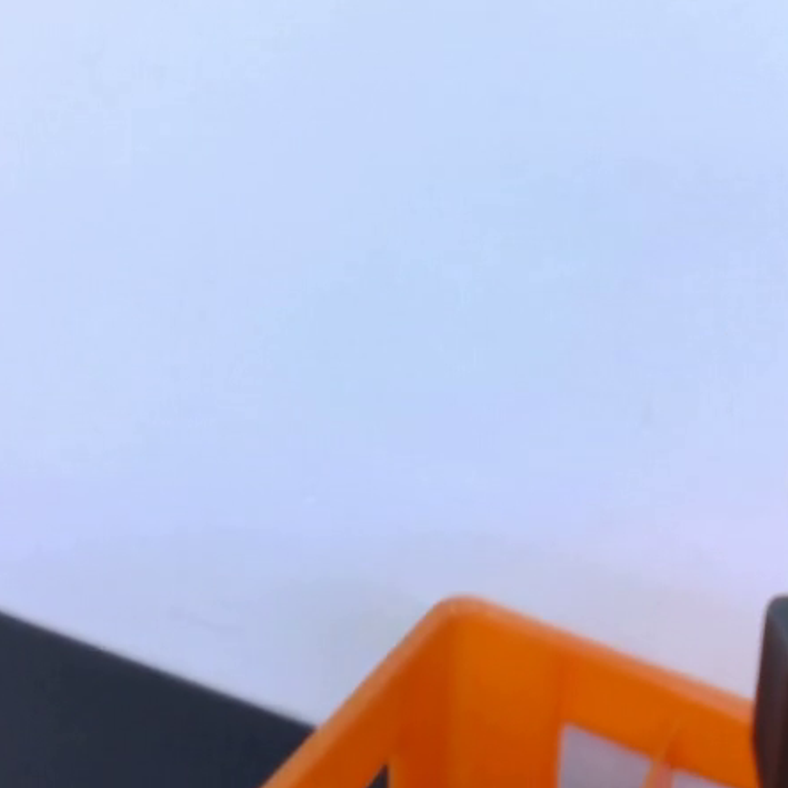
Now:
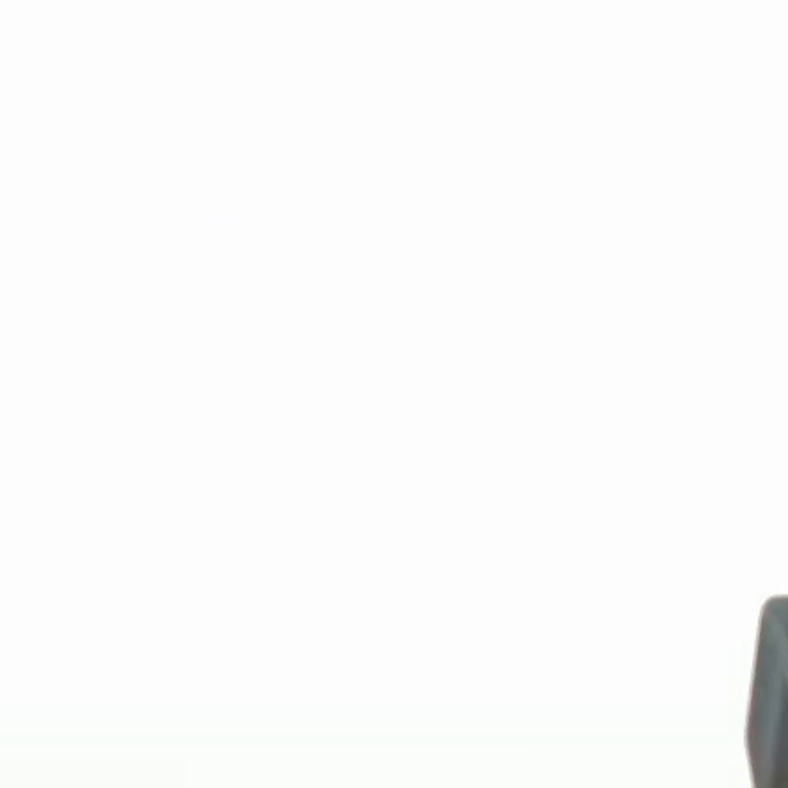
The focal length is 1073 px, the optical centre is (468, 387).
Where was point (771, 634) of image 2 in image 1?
on the gripper
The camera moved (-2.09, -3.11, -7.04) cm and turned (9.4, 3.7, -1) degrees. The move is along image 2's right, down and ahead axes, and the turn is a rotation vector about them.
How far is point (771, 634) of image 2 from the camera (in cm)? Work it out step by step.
In image 1: it moves with the camera, so can't triangulate
Depth by eye ≈ 10.9 cm
